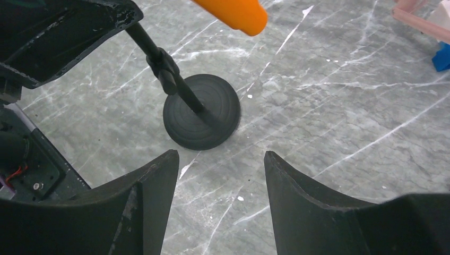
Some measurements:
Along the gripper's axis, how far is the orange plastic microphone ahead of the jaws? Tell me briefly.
That'd be 89 mm.
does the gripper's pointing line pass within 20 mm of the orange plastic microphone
no
